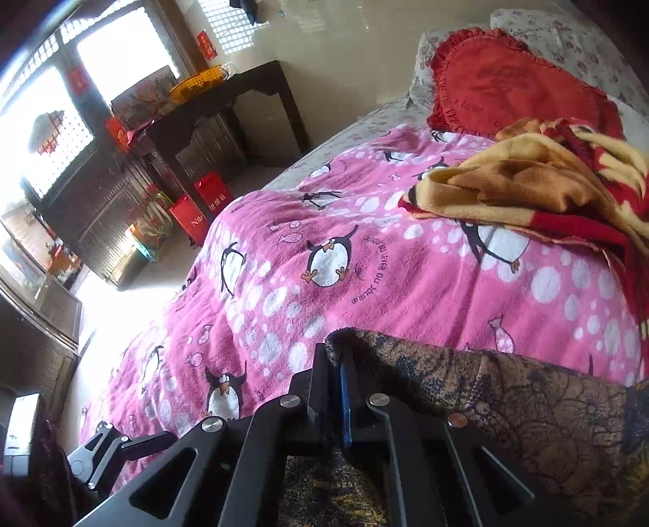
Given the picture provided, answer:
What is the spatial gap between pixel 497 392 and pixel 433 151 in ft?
1.189

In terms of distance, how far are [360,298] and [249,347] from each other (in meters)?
0.090

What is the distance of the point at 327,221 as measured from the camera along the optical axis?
213 mm

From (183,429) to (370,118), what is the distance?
0.692 metres

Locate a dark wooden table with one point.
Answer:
[227,106]

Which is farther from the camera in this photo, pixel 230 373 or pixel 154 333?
pixel 154 333

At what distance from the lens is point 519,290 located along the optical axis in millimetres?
106

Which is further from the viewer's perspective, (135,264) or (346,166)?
(135,264)

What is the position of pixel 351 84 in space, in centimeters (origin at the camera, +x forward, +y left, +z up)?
(90.3, -12.2, 97.0)

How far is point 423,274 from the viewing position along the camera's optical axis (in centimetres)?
14.0

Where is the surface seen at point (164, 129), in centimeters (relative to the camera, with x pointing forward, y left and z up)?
(78.8, 73.7, 71.6)

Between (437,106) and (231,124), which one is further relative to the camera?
(231,124)

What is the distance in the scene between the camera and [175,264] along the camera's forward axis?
1.389 m

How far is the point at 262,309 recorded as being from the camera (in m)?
0.179

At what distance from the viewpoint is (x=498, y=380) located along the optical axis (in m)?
0.082

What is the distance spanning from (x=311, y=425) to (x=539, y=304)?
0.417ft

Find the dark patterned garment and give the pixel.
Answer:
(548,410)

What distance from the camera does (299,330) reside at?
15.8 centimetres

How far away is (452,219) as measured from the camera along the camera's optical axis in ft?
0.472

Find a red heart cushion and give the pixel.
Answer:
(515, 89)
